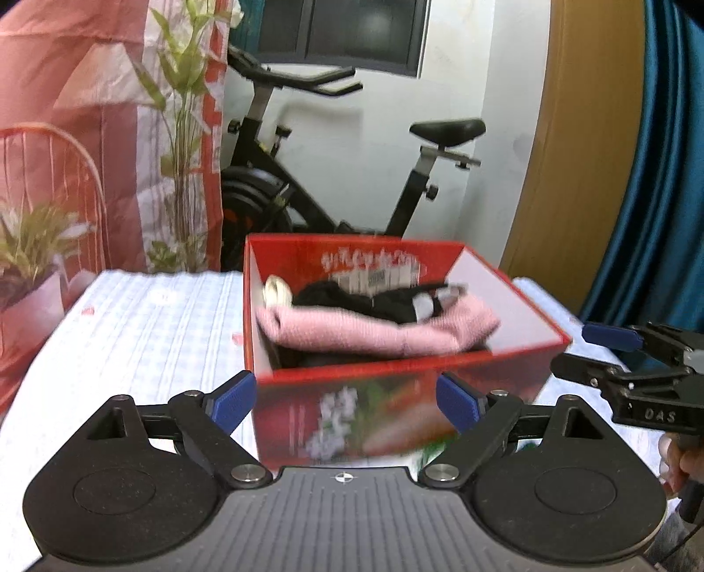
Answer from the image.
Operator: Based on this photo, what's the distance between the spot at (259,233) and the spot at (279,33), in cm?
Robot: 99.4 centimetres
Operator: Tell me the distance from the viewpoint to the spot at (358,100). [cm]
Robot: 113.7 centimetres
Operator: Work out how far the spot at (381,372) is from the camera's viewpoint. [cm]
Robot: 21.7 centimetres
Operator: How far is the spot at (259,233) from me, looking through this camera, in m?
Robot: 1.104 metres
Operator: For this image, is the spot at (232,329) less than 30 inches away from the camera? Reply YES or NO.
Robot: YES
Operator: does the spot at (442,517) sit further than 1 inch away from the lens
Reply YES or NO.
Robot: YES
